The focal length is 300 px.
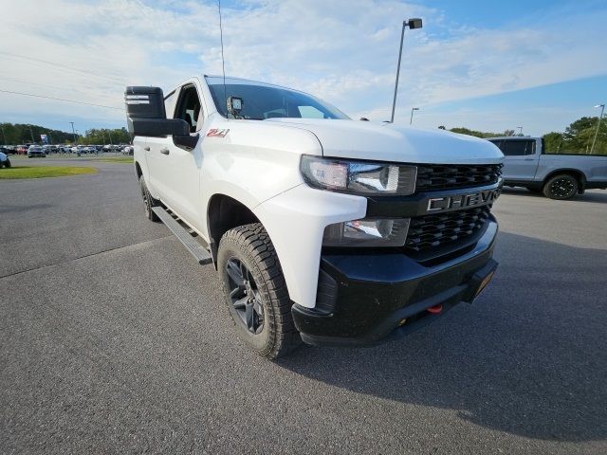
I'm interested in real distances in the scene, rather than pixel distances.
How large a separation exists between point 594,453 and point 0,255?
5693 mm

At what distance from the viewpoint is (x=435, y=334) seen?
7.57 feet

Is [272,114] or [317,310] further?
[272,114]

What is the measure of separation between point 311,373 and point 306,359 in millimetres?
122

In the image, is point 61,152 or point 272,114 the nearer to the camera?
point 272,114

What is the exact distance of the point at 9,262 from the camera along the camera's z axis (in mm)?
3514

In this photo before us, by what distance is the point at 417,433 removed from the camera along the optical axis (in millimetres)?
1543

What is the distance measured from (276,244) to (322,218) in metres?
0.33

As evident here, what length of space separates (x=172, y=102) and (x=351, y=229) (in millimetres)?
3171

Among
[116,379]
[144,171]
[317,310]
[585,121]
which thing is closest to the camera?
[317,310]

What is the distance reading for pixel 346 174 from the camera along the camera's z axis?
4.50 ft

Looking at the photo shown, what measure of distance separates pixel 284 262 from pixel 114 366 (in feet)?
4.54

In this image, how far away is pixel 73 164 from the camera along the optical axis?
2473 cm

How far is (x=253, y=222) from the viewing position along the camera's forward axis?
2.21 metres

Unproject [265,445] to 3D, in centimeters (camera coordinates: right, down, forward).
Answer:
(-19, 107, 147)

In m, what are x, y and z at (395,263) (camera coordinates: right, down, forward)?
(0.43, 0.17, 1.40)

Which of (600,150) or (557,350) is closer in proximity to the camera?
(557,350)

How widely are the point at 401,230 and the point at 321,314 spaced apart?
557mm

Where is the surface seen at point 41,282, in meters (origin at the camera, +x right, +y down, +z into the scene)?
(-2.64, 0.56, 3.01)

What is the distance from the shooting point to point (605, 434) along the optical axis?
153 centimetres

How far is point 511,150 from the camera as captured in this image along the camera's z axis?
938cm

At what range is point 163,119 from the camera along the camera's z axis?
2.00 m

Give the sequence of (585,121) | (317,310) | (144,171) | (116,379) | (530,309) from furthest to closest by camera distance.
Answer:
1. (585,121)
2. (144,171)
3. (530,309)
4. (116,379)
5. (317,310)
